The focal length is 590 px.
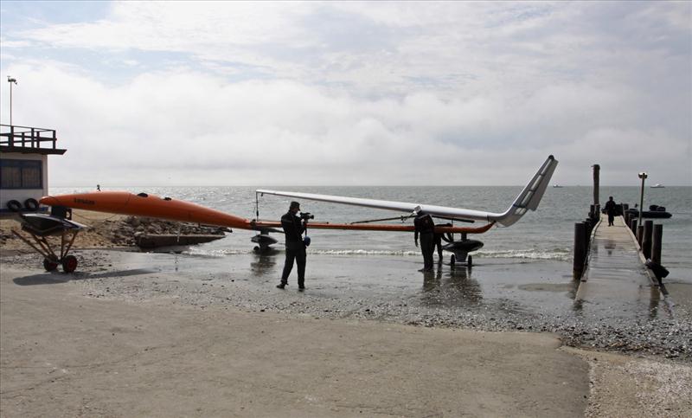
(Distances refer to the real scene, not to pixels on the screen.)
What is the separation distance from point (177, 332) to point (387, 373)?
345cm

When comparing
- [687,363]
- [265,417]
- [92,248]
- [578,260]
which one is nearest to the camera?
[265,417]

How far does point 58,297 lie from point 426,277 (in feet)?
27.9

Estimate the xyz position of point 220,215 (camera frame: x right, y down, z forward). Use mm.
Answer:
(-4267, 235, 20047)

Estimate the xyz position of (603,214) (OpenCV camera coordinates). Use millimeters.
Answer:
(18429, 372, 42344)

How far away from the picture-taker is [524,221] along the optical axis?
167ft

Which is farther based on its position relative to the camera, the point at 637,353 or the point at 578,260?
the point at 578,260

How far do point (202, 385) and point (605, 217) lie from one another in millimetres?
36985

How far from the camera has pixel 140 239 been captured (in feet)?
72.1

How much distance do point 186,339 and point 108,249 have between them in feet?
43.7

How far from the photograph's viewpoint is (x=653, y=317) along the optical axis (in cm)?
974

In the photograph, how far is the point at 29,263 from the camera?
51.6 ft

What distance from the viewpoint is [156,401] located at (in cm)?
612

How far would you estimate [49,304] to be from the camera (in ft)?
34.1

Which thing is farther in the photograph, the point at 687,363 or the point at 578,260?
the point at 578,260

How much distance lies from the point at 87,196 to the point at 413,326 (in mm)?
12279

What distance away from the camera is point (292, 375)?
267 inches

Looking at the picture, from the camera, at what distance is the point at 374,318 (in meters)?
9.66

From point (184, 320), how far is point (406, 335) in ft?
11.5

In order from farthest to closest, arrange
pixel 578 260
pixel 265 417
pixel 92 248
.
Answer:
pixel 92 248 > pixel 578 260 > pixel 265 417

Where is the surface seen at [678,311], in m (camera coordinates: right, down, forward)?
(5.83, 1.80, 10.36)

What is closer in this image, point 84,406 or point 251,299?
point 84,406

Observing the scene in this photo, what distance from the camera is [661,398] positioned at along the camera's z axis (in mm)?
5906
